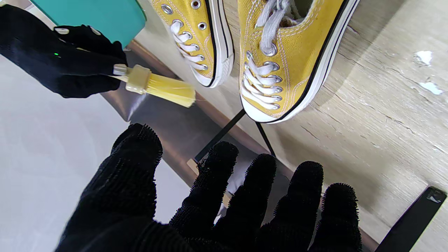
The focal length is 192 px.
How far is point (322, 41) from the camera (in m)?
0.12
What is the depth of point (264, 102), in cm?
20.1
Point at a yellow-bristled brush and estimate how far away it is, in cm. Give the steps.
Position in the image: (157, 85)
Edge pixels: (124, 75), (195, 98)
Apparent span = sqrt((195 - 124)^2 + (98 - 75)^2) = 75 px
Actual span: about 8.9 cm
Distance from the camera = focal length * actual span / apparent span = 192 * 8.9 / 75 = 22.8 cm
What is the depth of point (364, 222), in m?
0.38
